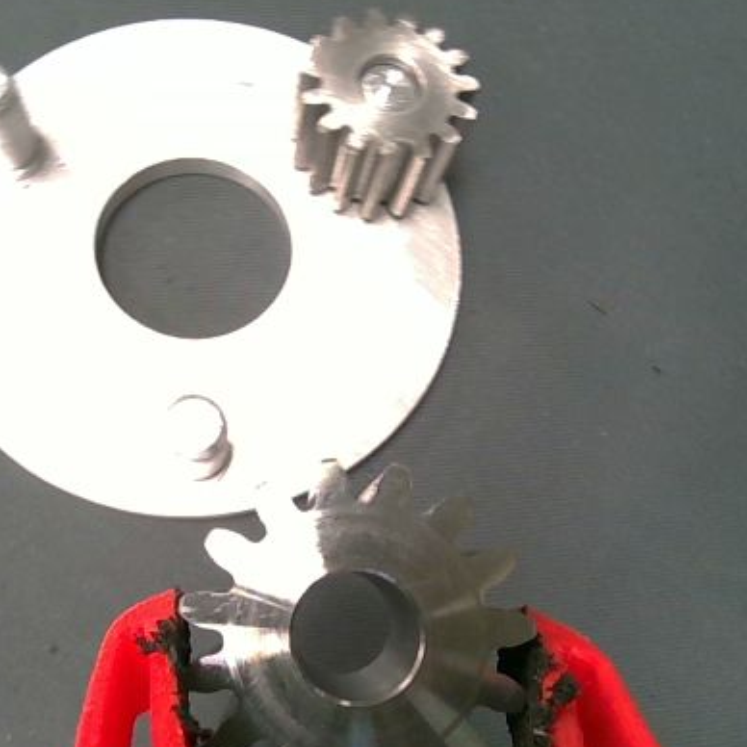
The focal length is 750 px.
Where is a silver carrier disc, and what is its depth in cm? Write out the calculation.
Position in the image: (133, 416)
Opposite edges: (0, 445), (293, 170)
Apparent size = sqrt((293 - 0)^2 + (445 - 170)^2) = 402 px
Actual size ≈ 10.0 cm
Distance = focal length * actual size / apparent size = 750 * 10.0 / 402 = 18.7 cm
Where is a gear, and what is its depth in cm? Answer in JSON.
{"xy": [364, 722], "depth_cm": 7.9}
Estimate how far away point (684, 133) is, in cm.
21.3
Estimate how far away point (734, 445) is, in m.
0.193
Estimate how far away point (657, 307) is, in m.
0.200
